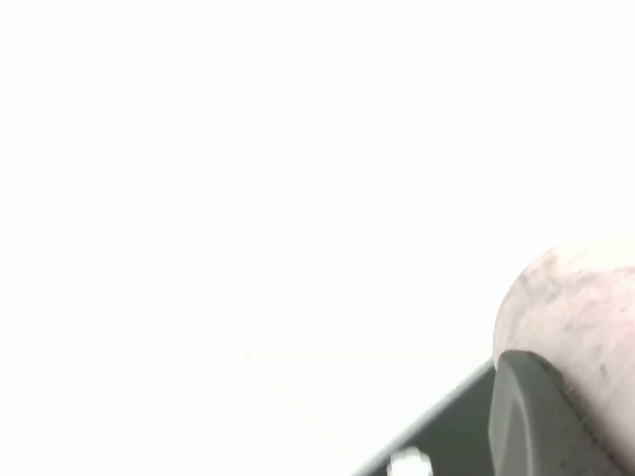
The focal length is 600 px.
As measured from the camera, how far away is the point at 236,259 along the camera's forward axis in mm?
533

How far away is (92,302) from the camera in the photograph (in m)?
0.458

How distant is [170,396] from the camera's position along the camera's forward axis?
0.514 metres

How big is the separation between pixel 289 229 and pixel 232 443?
20.7cm

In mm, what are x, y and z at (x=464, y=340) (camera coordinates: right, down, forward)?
(180, 121, 754)

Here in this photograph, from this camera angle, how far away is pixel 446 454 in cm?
72.5

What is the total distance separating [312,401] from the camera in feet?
2.033

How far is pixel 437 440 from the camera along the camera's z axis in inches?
29.54

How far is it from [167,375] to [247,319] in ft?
0.281

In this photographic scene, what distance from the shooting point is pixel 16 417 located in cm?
43.2

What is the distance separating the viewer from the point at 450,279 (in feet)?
2.339

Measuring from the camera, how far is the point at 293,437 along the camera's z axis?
0.614 metres

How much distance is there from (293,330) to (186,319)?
118 millimetres

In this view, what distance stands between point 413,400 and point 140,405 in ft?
1.131

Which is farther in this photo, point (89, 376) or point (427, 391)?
point (427, 391)

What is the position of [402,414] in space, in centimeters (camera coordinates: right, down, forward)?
(9.7, 20.0, 71.3)

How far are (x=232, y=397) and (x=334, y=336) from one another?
12.6cm

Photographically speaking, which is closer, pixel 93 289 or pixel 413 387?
pixel 93 289

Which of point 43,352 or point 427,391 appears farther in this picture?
point 427,391

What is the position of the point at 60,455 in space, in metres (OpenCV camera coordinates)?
(-0.195, 0.160, 0.458)

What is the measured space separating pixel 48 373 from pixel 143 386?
7.9cm
